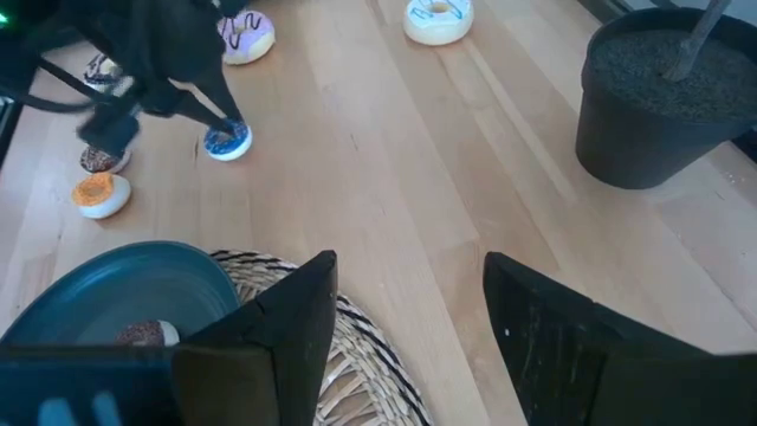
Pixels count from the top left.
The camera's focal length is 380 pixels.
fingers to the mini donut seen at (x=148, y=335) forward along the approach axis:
0.130 m
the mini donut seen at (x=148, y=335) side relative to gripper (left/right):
Left
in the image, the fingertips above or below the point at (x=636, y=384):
Above
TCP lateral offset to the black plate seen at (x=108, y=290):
Left: 0.232 m
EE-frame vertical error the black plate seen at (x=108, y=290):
Down: 0.113 m
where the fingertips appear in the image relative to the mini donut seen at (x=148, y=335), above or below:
Above
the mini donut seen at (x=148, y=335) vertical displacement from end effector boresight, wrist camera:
Down: 0.123 m
